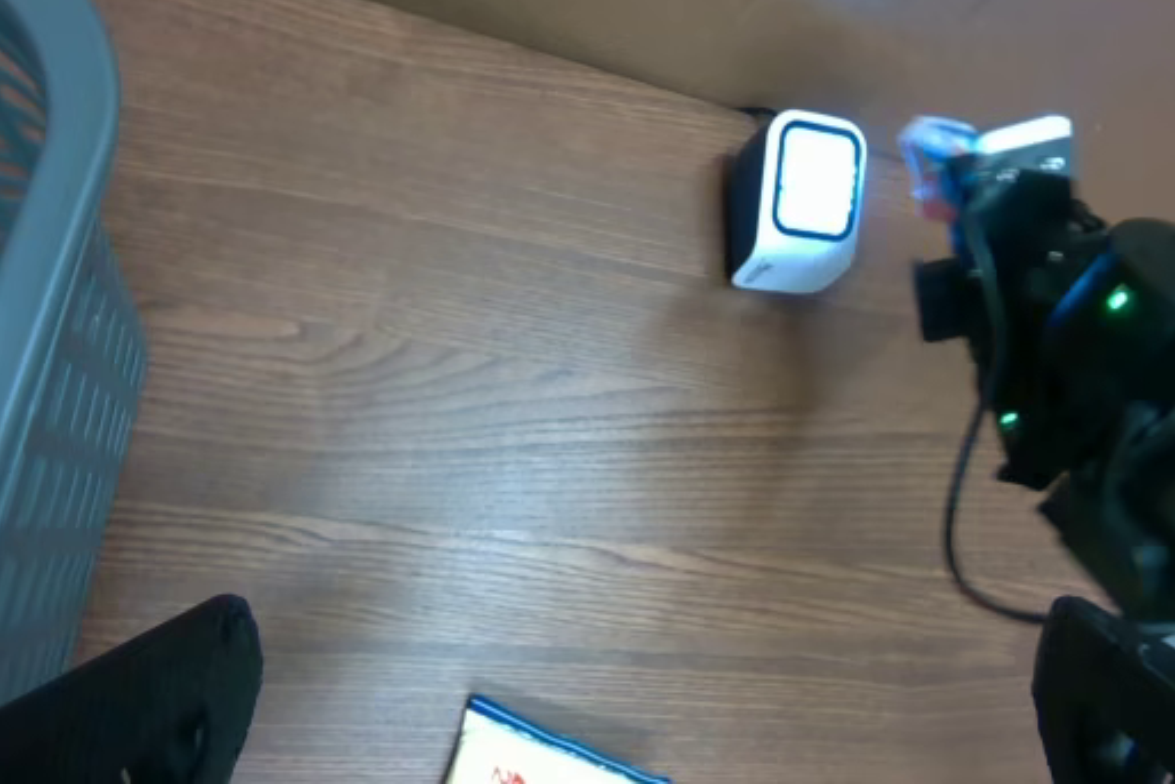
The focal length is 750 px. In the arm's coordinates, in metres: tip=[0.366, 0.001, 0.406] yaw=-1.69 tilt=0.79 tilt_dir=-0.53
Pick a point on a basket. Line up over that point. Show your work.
Basket: pixel (19, 316)
Spot straight below the gripper: (386, 576)
Offset right in the image ≈ -0.122 m
Offset up in the image ≈ 0.072 m
Image right, in the arm's axes = (cos(yaw), sin(yaw)) = (cos(-1.69), sin(-1.69)) = (-0.119, -0.993)
Image up, in the arm's axes = (-sin(yaw), cos(yaw)) = (0.993, -0.119)
Move = offset right * image right + offset up * image up = -0.122 * (-0.119, -0.993) + 0.072 * (0.993, -0.119) = (0.086, 0.113) m
Target = tip + move = (0.366, 0.001) + (0.086, 0.113) = (0.452, 0.114) m
Distance to move = sqrt(0.086^2 + 0.113^2) = 0.142 m
Already lined up (within 0.02 m)? 0.142 >= 0.02, so no
